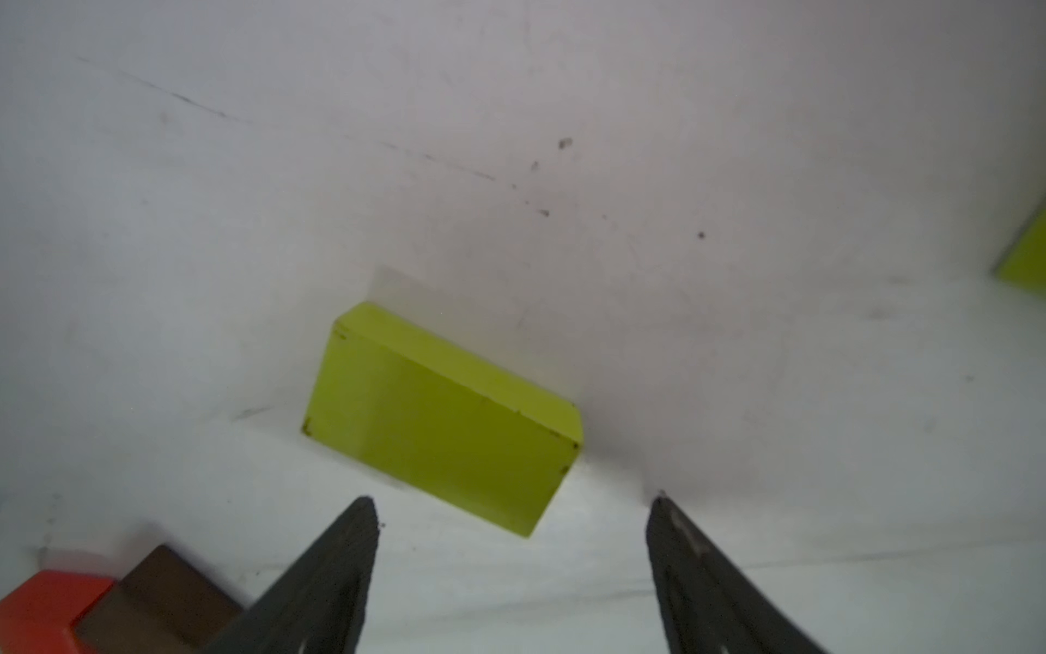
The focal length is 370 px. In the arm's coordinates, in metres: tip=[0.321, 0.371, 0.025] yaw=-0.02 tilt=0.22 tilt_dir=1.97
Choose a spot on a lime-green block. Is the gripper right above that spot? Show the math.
Lime-green block: at (412, 405)
Where the gripper would land: (507, 520)
Offset right in the image: about -0.021 m
Offset up in the image: about 0.034 m
Image right, in the arm's axes = (cos(yaw), sin(yaw)) = (cos(-0.02), sin(-0.02)) = (1.000, -0.020)
Image up, in the arm's axes = (-sin(yaw), cos(yaw)) = (0.020, 1.000)
Move = offset right * image right + offset up * image up = -0.021 * (1.000, -0.020) + 0.034 * (0.020, 1.000) = (-0.020, 0.034) m
Goal = tip + move = (0.321, 0.371) + (-0.020, 0.034) = (0.301, 0.405) m
Length of the move = sqrt((-0.020)^2 + 0.034^2) = 0.039 m
Lined up (within 0.02 m)? 0.039 >= 0.02, so no
